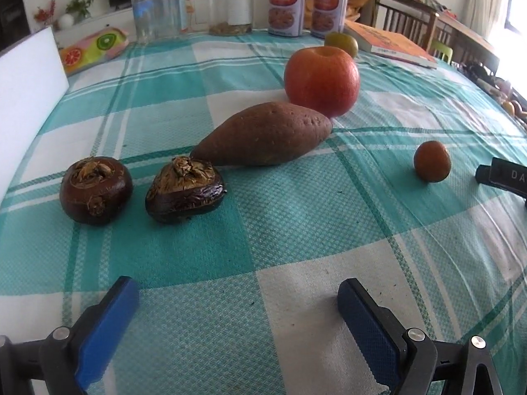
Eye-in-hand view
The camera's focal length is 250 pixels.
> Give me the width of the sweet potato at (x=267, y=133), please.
~1.5 in
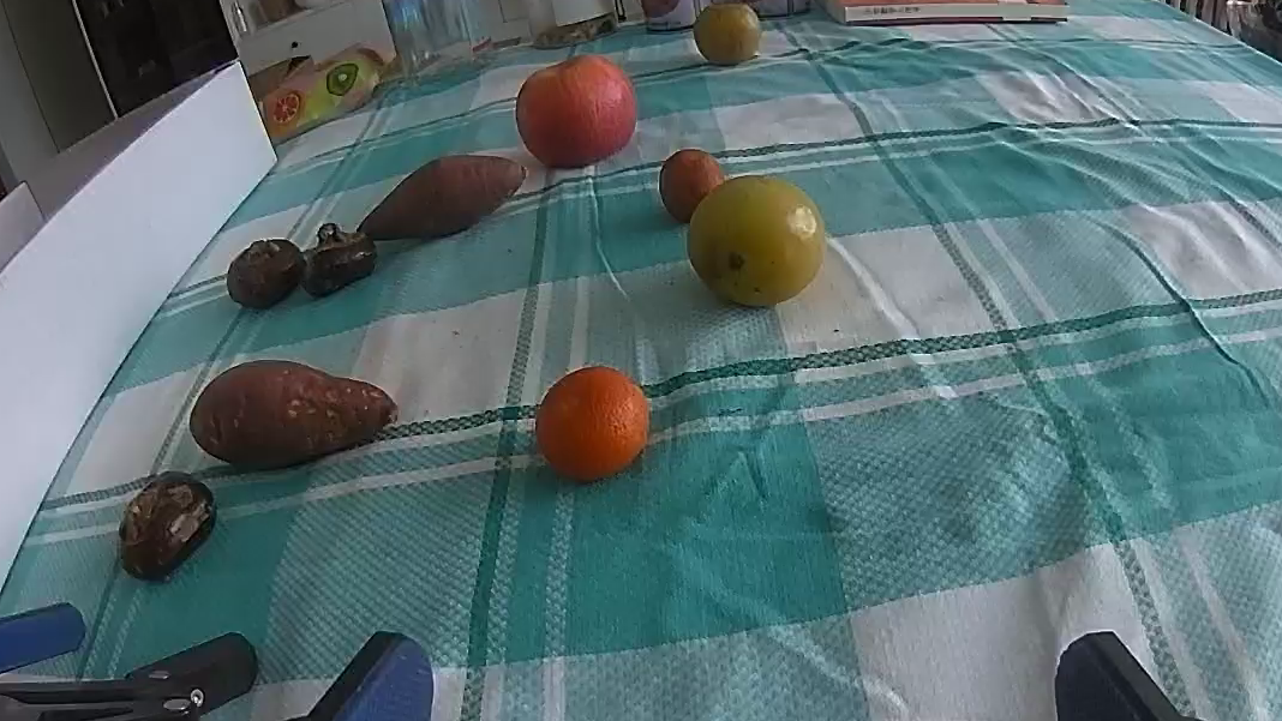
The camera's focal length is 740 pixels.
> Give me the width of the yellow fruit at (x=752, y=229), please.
~1.9 in
